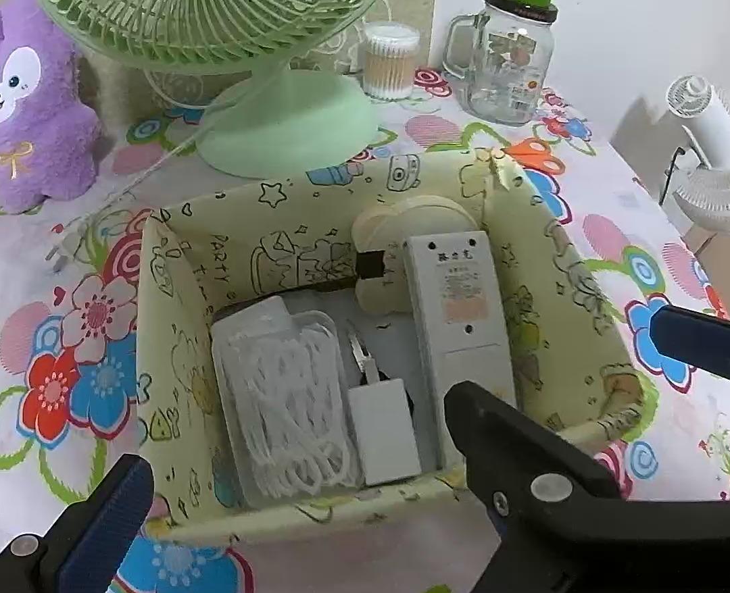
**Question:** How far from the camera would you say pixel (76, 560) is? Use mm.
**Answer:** 55 millimeters

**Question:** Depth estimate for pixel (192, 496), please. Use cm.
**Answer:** 13.8 centimeters

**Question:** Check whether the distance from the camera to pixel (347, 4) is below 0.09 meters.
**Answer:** no

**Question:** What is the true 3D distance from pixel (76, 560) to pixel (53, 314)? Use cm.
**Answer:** 27.4 centimeters

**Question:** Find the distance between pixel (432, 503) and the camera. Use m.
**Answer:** 0.118 meters

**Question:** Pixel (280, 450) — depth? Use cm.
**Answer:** 17.5 centimeters

